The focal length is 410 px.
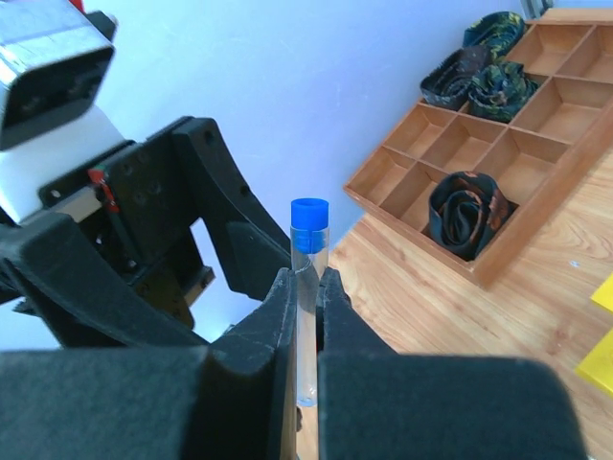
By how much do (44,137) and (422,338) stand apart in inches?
15.85

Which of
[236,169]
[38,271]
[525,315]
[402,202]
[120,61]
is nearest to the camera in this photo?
[38,271]

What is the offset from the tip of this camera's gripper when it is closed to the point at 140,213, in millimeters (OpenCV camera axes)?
(-74, -26, 33)

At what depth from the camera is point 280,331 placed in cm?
9.0

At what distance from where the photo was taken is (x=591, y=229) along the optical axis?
399mm

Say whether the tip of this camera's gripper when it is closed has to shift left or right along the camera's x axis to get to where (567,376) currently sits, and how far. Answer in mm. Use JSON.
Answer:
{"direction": "right", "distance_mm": 226}

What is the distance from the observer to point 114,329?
0.146 metres

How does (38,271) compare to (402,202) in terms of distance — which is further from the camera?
(402,202)

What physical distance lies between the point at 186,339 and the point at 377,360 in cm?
14.1

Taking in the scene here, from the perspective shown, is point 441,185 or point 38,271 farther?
point 441,185

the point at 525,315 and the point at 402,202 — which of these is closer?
the point at 525,315

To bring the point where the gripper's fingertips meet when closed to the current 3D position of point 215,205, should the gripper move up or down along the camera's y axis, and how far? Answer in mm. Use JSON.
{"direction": "up", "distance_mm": 31}

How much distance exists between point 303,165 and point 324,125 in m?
0.065

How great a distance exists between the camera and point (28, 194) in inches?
6.14

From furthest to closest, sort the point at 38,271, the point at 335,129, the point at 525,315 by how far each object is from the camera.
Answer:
the point at 335,129, the point at 525,315, the point at 38,271

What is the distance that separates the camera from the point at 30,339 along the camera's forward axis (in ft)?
1.801

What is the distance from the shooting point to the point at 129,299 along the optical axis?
0.501 feet

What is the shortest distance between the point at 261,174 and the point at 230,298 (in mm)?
210

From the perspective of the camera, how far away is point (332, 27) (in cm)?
53.4

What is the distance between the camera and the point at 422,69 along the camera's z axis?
61.4 centimetres

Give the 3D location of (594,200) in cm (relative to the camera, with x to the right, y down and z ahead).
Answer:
(30.2, -3.1, 41.2)

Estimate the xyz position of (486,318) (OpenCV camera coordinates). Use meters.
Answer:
(0.188, 0.093, 0.420)

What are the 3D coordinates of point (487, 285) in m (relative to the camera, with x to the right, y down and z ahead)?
(0.194, 0.059, 0.431)

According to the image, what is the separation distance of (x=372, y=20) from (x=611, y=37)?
29.6 centimetres

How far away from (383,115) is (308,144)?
12.8 centimetres

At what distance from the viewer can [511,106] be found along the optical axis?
0.480 m

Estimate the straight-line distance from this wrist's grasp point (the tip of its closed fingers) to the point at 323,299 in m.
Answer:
0.038
